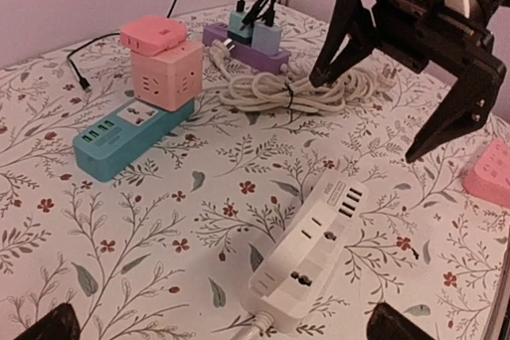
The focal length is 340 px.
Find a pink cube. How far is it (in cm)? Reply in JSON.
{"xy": [167, 79], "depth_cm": 33.4}
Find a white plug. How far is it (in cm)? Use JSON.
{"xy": [310, 267], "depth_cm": 23.8}
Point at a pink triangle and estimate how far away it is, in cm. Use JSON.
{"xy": [498, 179], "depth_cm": 33.9}
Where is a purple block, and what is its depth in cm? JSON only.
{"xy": [244, 54], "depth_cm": 52.3}
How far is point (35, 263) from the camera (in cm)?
24.4
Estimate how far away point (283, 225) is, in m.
0.304
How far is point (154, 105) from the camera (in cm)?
37.0
